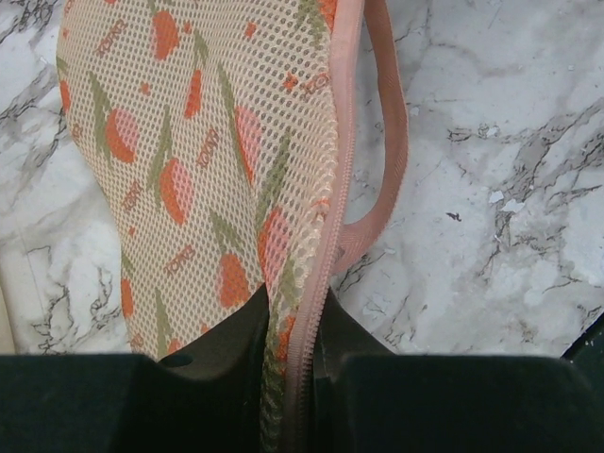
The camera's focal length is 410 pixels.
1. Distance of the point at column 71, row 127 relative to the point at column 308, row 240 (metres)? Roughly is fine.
My estimate is 0.19 m.
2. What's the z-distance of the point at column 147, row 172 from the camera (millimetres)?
Close to 200 mm.
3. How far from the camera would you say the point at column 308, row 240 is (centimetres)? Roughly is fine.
Approximately 10 cm.
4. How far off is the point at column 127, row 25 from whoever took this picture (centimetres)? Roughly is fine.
Close to 20 cm.
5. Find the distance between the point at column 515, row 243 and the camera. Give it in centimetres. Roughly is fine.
It's 22 cm away.
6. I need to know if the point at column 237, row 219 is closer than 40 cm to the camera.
yes
